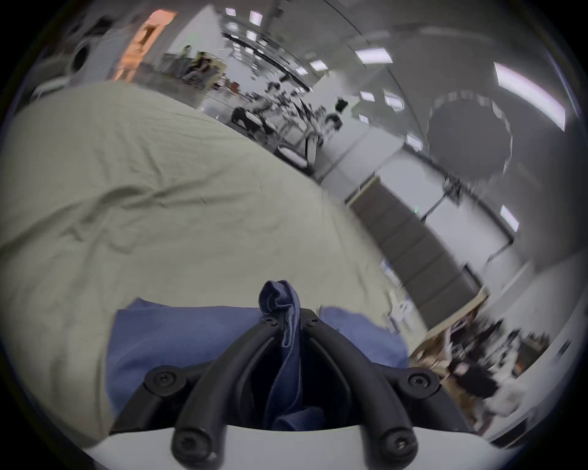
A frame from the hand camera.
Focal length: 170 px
| which nearer the spot at 207,272 vs the spot at 209,331 | The spot at 209,331. |
| range to the spot at 377,265 | 0.778m. |
| closest between the spot at 289,117 and the spot at 220,237 | The spot at 220,237. |
| depth to the spot at 298,248 | 0.417m. |
| lens-to-spot at 391,259 distance | 0.980m. |
| direct distance the spot at 220,237–the spot at 209,331 | 0.163m. |
